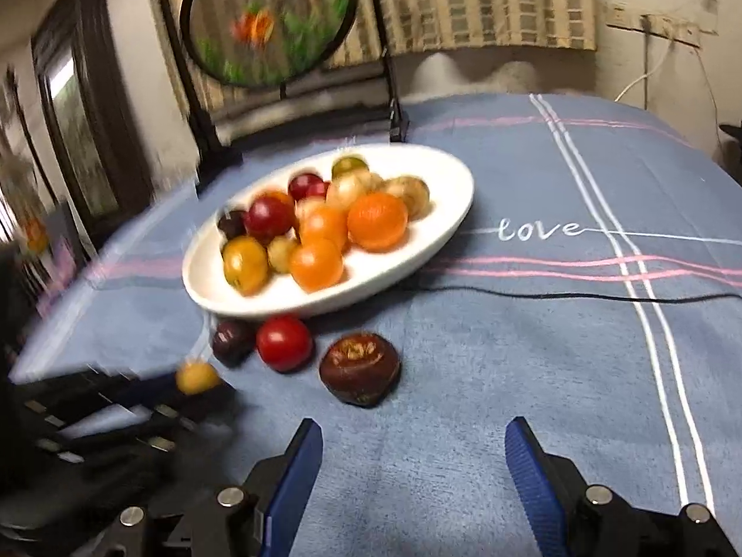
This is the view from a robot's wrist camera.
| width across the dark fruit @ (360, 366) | 40 millimeters |
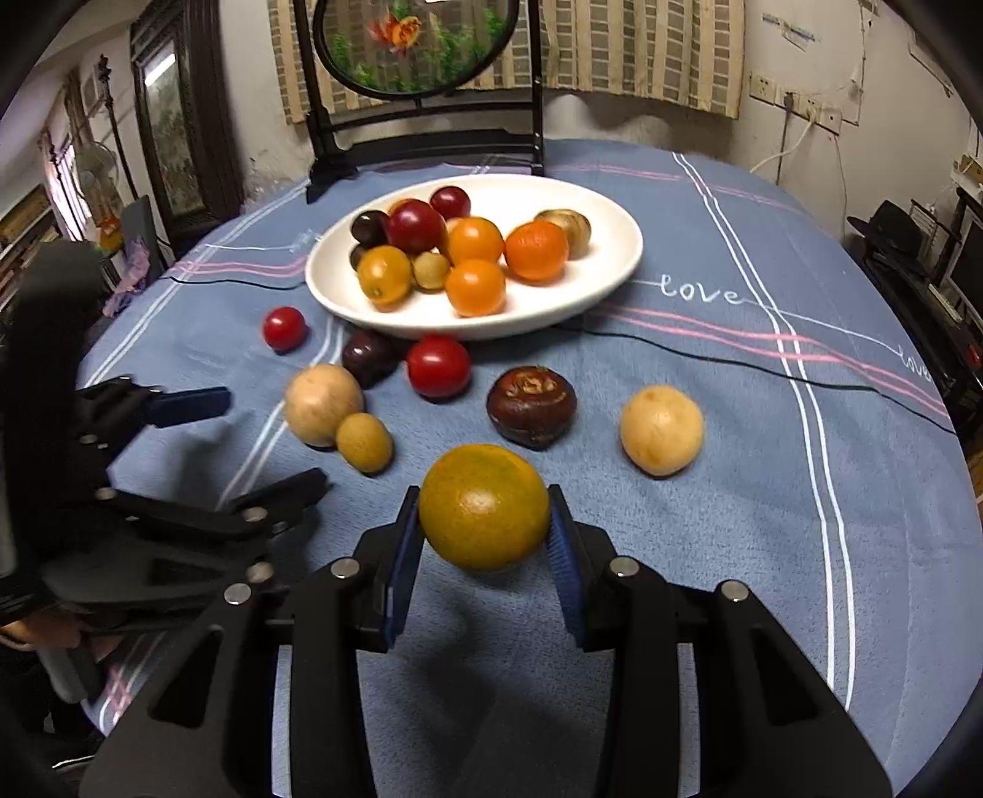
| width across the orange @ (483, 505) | 36 millimeters |
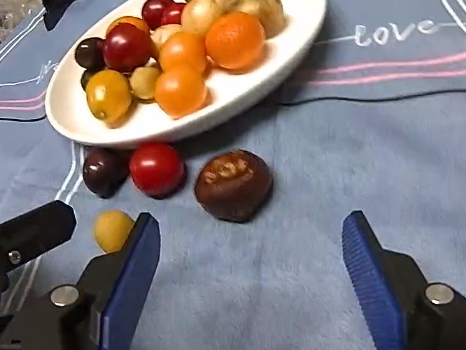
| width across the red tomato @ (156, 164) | 32 millimeters |
